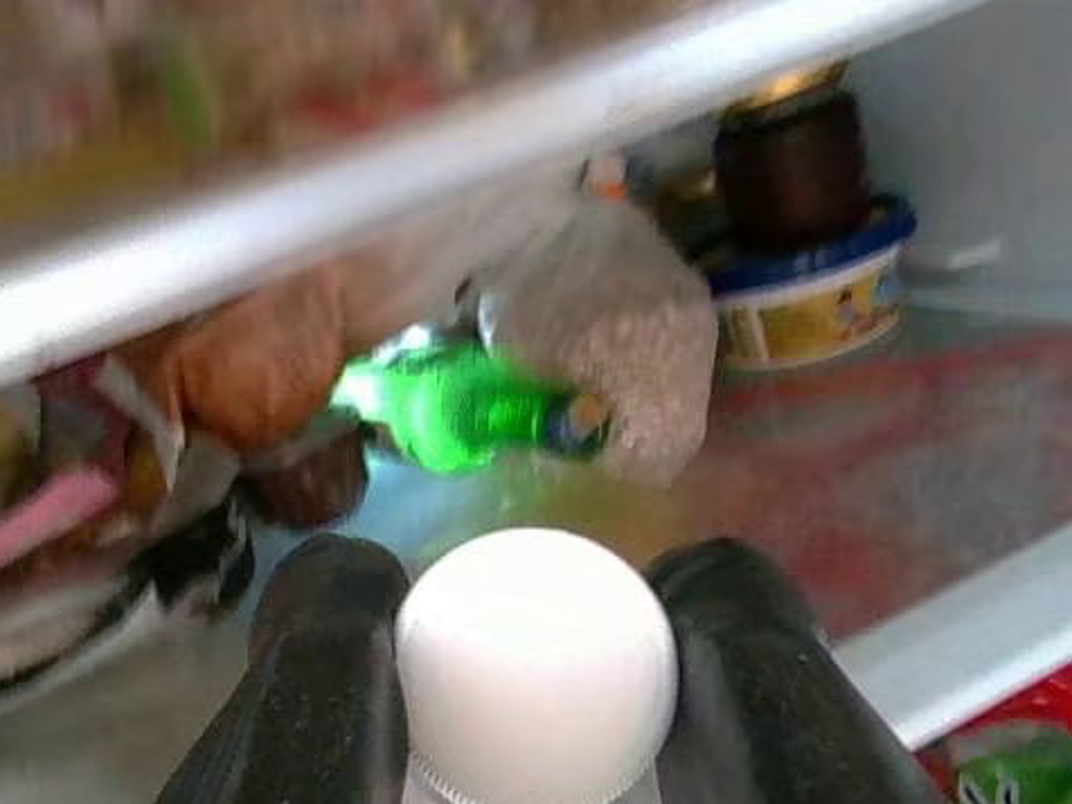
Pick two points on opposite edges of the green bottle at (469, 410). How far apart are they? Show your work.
Actual size ~ 6.4 cm
Edges: (437, 473), (497, 357)
Size in pixels = sqrt((497 - 437)**2 + (473 - 357)**2) = 131 px
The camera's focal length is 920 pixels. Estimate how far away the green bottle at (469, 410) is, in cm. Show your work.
Depth = focal length * actual size / size in pixels = 920 * 6.4 / 131 = 44.9 cm
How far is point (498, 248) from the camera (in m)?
0.425
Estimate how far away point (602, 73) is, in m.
0.133
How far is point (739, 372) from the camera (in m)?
0.449
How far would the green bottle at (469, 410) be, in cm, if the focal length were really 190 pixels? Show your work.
Depth = focal length * actual size / size in pixels = 190 * 6.4 / 131 = 9.3 cm
